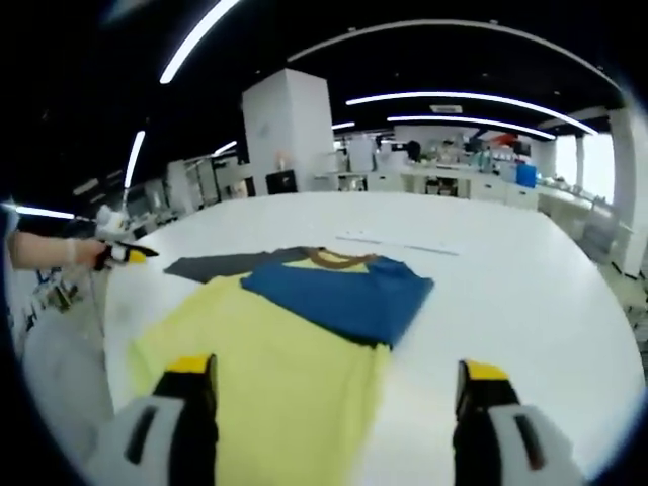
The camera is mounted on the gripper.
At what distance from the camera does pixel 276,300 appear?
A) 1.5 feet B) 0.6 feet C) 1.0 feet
C
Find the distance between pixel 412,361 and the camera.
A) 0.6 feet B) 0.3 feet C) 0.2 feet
A
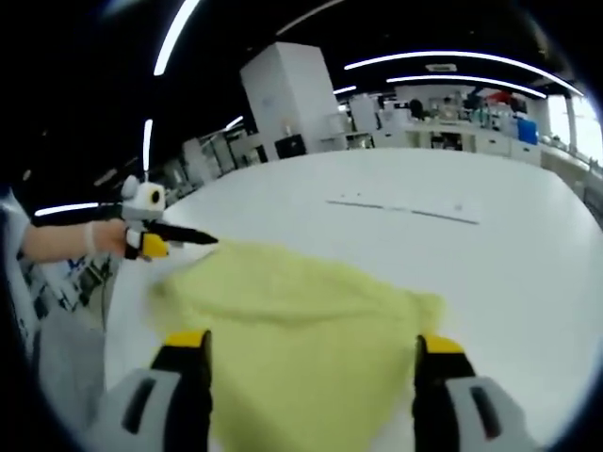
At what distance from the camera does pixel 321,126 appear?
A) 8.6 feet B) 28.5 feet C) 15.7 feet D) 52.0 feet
A
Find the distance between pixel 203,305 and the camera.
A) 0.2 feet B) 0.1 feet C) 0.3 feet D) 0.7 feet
D
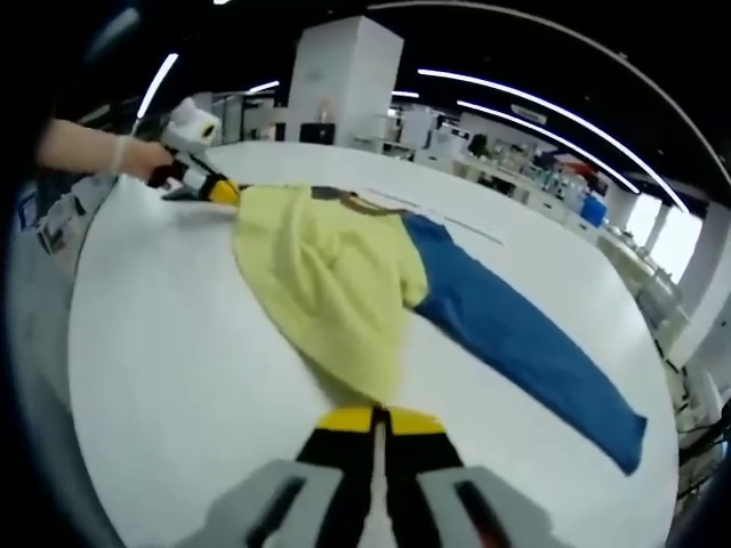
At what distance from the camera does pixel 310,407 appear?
0.4 feet
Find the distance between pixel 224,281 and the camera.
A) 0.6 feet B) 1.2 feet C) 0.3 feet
A
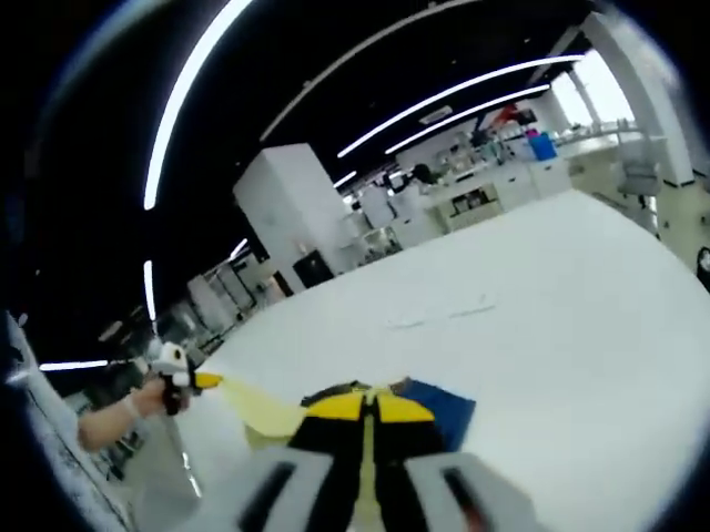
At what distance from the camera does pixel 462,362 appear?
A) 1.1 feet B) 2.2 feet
A
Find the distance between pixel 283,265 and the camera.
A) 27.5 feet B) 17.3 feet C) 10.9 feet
C
